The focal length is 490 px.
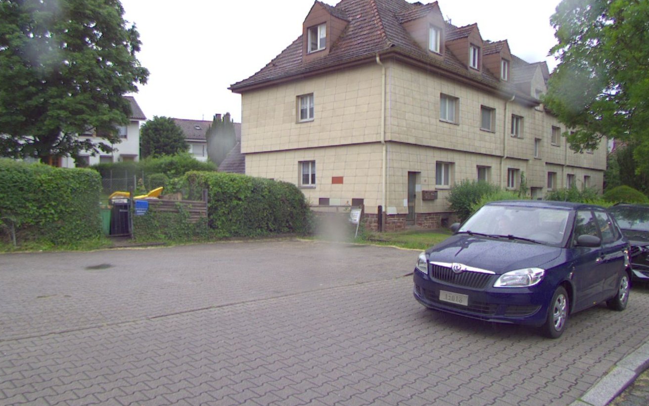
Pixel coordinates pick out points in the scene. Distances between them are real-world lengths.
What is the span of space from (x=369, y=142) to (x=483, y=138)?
7278 millimetres

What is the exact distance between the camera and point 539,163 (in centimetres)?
2859

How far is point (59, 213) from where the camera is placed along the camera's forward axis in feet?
38.1

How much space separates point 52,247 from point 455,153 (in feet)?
52.8

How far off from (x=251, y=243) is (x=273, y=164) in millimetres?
7634

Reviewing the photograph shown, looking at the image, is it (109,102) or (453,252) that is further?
(109,102)

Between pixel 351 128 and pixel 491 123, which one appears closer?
pixel 351 128

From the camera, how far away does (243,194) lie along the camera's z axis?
1606 centimetres

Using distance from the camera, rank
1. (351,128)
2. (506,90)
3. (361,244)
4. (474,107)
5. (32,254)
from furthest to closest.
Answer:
1. (506,90)
2. (474,107)
3. (351,128)
4. (361,244)
5. (32,254)

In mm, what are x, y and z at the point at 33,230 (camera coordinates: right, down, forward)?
(-7091, 648, 11238)

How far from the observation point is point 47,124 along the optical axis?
79.6 ft

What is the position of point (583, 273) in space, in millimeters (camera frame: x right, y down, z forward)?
(2928, 778, 5988)

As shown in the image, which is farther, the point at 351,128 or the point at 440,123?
the point at 440,123

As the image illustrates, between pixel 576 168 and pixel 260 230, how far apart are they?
25377mm

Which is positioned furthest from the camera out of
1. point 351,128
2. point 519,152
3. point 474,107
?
point 519,152

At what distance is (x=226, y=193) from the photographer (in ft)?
51.1

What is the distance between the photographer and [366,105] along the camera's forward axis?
18266 mm

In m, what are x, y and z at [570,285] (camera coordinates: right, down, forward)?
(2.76, 0.91, 5.94)

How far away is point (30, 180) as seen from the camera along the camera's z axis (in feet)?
36.5

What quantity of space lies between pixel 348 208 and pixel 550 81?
702 centimetres

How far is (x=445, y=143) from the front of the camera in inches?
810

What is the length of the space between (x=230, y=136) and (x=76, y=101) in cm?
1377

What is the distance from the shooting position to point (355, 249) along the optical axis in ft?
45.9
